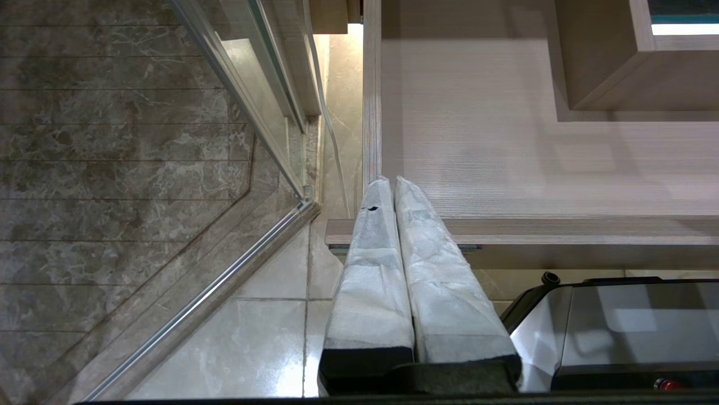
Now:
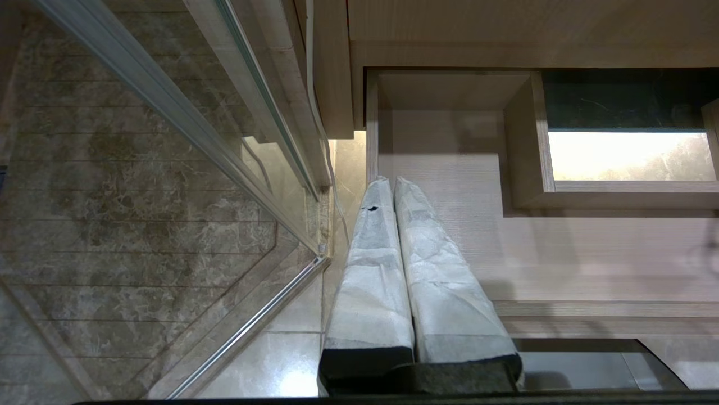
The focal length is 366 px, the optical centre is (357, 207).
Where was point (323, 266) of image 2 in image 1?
[310, 215]
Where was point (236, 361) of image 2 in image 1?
[196, 336]
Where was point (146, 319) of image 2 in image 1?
[81, 282]
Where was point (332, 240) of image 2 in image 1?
[321, 183]
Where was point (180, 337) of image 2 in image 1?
[125, 305]
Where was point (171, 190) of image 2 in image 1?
[120, 124]
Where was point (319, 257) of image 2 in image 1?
[304, 202]
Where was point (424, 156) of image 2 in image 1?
[445, 43]
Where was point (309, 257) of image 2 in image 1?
[291, 203]
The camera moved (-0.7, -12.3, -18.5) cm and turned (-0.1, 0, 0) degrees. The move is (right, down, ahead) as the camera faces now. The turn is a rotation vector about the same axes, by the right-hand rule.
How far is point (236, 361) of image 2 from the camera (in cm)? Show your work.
Match in image 1: (196, 336)
Lens distortion: small
Without the rotation = (196, 336) rotated by (0.1, 0, 0) degrees = (196, 335)
Shift in x = 196 − 236 = -40 px
Pixels from centre = 196 − 357 = -161 px
Depth = (focal length × move right − pixels from centre × move ahead) / shift = (366 × (-0.7) − (-161) × (-18.5)) / (-40) = (-256.2 − 2978.5) / (-40) = -3234.7 / (-40) = 80.9 cm
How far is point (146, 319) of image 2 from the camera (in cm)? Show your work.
Match in image 1: (81, 282)
Lens distortion: small
Without the rotation = (81, 282) rotated by (0.1, 0, 0) degrees = (81, 281)
Shift in x = 81 − 146 = -65 px
Pixels from centre = 81 − 357 = -276 px
Depth = (focal length × move right − pixels from centre × move ahead) / shift = (366 × (-0.7) − (-276) × (-18.5)) / (-65) = (-256.2 − 5106) / (-65) = -5362.2 / (-65) = 82.5 cm
